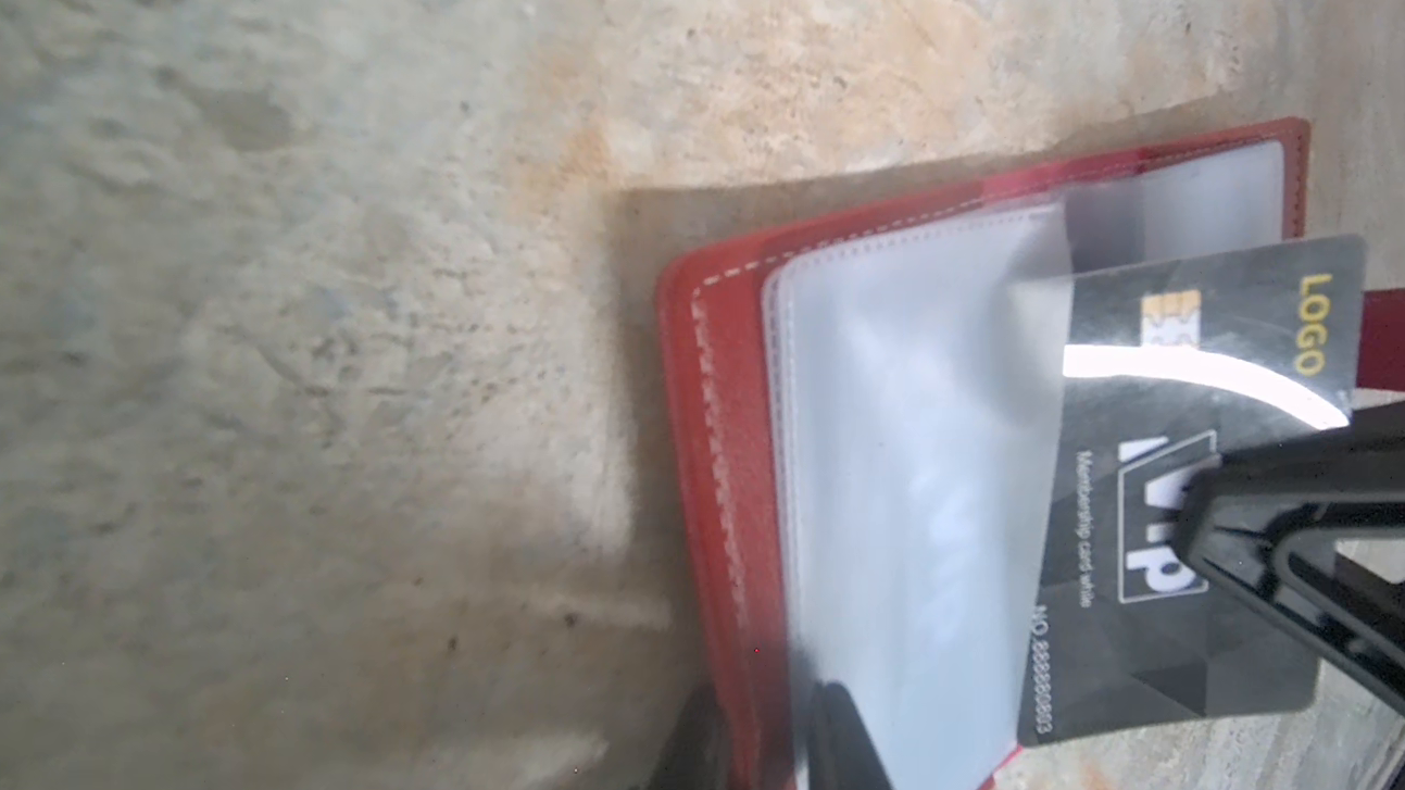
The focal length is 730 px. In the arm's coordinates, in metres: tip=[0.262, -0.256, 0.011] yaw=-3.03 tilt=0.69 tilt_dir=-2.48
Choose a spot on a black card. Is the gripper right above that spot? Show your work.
Black card: pixel (1215, 345)
Going straight down, the gripper lands at: (755, 721)
Offset right in the picture ≈ 0.077 m
Offset up in the picture ≈ 0.041 m
Picture right, in the arm's axes = (cos(yaw), sin(yaw)) = (cos(-3.03), sin(-3.03)) = (-0.994, -0.111)
Picture up, in the arm's axes = (-sin(yaw), cos(yaw)) = (0.111, -0.994)
Move = offset right × picture right + offset up × picture up = 0.077 × (-0.994, -0.111) + 0.041 × (0.111, -0.994) = (-0.072, -0.049) m
Goal = tip + move = (0.262, -0.256) + (-0.072, -0.049) = (0.190, -0.305) m
Length of the move = √((-0.072)² + (-0.049)²) = 0.087 m
Lined up (within 0.02 m)? 0.087 ≥ 0.02, so no
